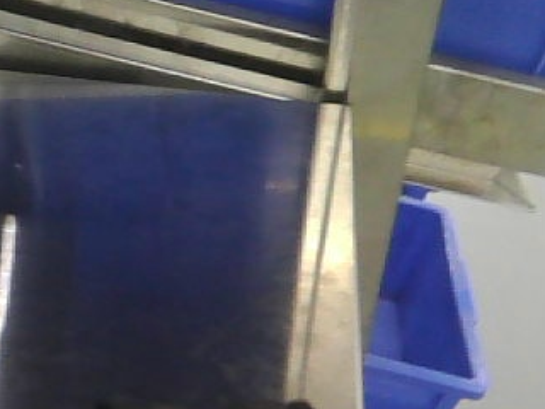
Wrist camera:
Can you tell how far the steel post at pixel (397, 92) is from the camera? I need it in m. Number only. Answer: 0.560
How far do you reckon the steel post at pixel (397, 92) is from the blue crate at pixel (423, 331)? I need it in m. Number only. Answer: 0.705
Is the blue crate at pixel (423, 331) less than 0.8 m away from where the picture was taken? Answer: no
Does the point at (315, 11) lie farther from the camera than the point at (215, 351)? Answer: yes
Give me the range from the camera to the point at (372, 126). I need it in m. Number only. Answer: 0.577
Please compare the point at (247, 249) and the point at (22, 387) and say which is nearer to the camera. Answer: point at (22, 387)
